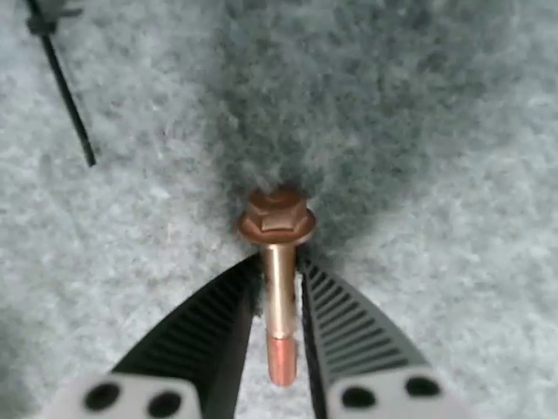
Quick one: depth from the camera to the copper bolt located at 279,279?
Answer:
Around 11.8 cm
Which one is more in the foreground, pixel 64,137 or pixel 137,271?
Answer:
Pixel 64,137
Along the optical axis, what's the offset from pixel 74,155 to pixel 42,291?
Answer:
Around 2.3 cm
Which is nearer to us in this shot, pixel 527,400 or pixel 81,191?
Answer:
Pixel 81,191
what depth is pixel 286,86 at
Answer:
Around 10.9 cm
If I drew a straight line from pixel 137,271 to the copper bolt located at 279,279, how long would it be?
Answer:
Around 5.2 cm
